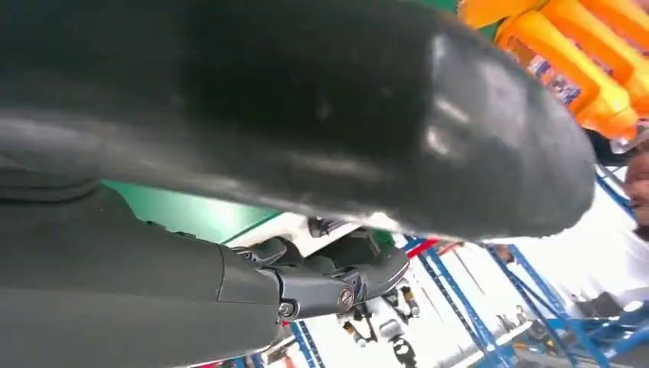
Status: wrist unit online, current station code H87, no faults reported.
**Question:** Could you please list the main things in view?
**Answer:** Black robot fingers, orange bottles, a green surface, blue metal shelving and part of a person are in view.

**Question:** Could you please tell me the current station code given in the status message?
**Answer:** H87

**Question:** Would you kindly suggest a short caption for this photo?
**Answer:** Robot hand's view of a cluttered workspace

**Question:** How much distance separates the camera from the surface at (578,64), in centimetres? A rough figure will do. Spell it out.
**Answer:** fifty-six centimetres

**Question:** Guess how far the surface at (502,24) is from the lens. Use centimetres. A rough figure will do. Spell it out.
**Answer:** sixty-two centimetres

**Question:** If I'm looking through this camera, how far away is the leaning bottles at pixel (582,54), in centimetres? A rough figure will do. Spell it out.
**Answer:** fifty-six centimetres

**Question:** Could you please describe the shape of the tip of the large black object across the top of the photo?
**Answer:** Smooth and rounded

